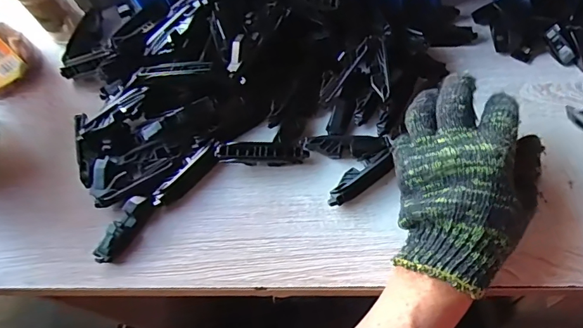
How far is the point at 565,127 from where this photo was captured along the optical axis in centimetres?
38.2

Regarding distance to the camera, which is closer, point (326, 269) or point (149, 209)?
point (326, 269)

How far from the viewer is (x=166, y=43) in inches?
17.77

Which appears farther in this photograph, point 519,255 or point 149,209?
point 149,209

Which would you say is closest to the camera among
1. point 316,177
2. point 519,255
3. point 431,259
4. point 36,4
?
point 431,259

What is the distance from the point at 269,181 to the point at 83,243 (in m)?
0.17

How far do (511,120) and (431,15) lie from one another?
7.53 inches

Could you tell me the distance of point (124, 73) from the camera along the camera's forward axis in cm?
46.6

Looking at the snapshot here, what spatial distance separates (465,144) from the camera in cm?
30.0

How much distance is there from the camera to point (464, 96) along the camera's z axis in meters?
0.32

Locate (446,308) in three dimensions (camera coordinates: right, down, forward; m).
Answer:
(0.109, 0.102, 0.285)

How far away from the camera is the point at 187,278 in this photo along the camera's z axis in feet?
1.23

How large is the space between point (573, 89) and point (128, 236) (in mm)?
439

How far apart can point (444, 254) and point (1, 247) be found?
0.40 m

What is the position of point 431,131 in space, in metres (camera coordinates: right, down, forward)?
(0.108, -0.025, 0.325)

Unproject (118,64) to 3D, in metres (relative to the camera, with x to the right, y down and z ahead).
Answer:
(-0.162, -0.093, 0.464)

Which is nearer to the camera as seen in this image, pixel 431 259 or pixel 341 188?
pixel 431 259

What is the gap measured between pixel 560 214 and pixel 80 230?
423 millimetres

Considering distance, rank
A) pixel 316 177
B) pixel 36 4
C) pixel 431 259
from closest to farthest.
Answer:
pixel 431 259 → pixel 316 177 → pixel 36 4

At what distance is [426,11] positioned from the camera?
0.46 meters

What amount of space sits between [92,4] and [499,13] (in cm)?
45.5

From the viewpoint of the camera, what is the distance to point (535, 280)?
1.048 feet

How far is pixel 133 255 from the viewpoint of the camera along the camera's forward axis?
40.8 centimetres
